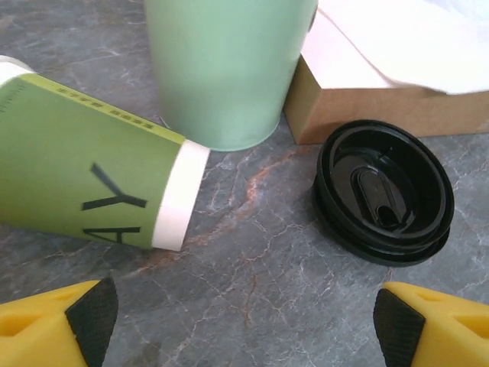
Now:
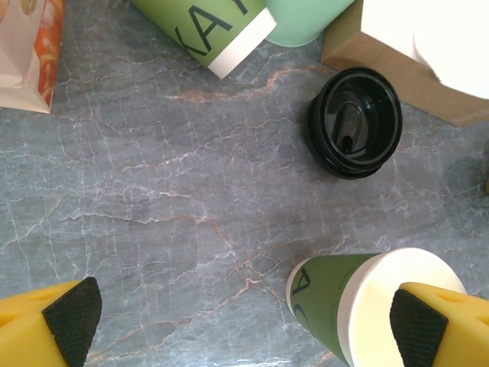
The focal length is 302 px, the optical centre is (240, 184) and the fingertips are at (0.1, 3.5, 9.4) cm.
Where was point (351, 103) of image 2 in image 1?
[360, 167]
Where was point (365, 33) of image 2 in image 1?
[328, 88]
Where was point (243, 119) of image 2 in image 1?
[239, 253]
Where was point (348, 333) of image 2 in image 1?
out of view
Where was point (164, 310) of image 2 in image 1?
out of view
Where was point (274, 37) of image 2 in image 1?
[233, 144]
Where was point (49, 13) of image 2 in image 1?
out of view
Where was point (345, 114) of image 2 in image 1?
[362, 182]
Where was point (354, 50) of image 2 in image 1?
[325, 112]
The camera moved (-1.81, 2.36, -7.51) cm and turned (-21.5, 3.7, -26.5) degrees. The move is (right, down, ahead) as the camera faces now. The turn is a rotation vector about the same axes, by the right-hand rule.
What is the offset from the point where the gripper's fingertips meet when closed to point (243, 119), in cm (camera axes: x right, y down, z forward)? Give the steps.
Match in image 1: (239, 253)
Lens distortion: small
Corrected for the turn = (239, 253) rotated by (21.5, -3.7, 26.5) degrees = (215, 130)
Parallax in x = 215 − 243 = -28 px
Pixels from centre = 215 − 240 = -25 px
Depth = (focal length × move right − pixels from centre × move ahead) / parallax = (302 × (-1.81) − (-25) × (-7.51)) / (-28) = (-546.62 − 187.75) / (-28) = -734.37 / (-28) = 26.2 cm
Right of the camera = (x − centre x) × depth / focal length = (243 − 240) × 26.2 / 302 = 0.3 cm
Down from the camera = (y − centre y) × depth / focal length = (119 − 184) × 26.2 / 302 = -5.6 cm
Offset = (right, down, depth) − fingertips = (0.3, -5.6, 26.2) − (0.1, 3.5, 9.4) = (0.2, -9.1, 16.8) cm
Between the fingers? no
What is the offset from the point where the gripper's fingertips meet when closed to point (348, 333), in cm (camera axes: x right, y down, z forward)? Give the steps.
Match in image 1: out of view, so can't triangulate
Depth by eye ≈ 15.8 cm
Right of the camera = (x − centre x) × depth / focal length = (348 − 240) × 15.8 / 302 = 5.7 cm
Down from the camera = (y − centre y) × depth / focal length = (333 − 184) × 15.8 / 302 = 7.8 cm
Offset = (right, down, depth) − fingertips = (5.7, 7.8, 15.8) − (0.1, 3.5, 9.4) = (5.6, 4.3, 6.4) cm
Between the fingers? no
